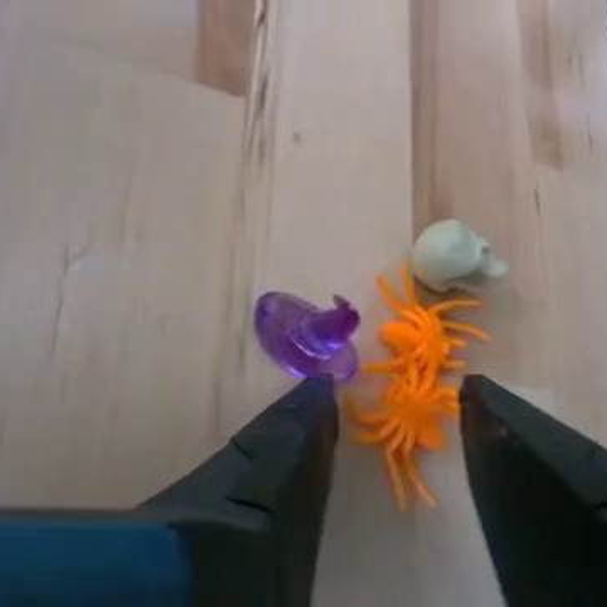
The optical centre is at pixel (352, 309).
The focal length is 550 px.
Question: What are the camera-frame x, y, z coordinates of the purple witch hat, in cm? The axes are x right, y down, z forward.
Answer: (-0.8, 0.5, 10.7)

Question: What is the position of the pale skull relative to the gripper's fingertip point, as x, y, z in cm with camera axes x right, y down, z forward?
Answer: (1.3, -3.1, 1.2)

